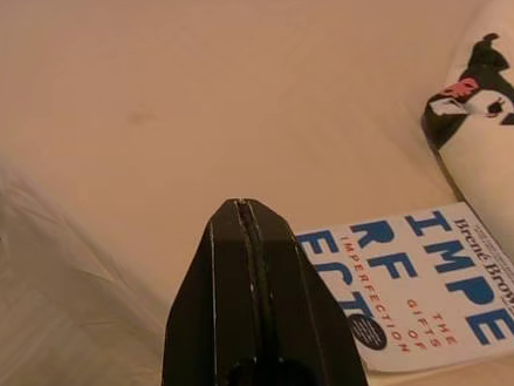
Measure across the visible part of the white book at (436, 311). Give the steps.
True size ≈ 13.1 cm
Edge pixels: (418, 212), (447, 365)
Apparent size = sqrt((447 - 418)^2 + (365 - 212)^2) = 156 px
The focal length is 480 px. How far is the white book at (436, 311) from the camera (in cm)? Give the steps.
Distance from the camera = focal length * true size / apparent size = 480 * 13.1 / 156 = 40.3 cm
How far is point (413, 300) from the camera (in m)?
0.37
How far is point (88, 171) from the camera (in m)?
0.49
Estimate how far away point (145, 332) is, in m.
0.41
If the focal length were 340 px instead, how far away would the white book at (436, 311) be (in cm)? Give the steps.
Distance from the camera = focal length * true size / apparent size = 340 * 13.1 / 156 = 28.6 cm
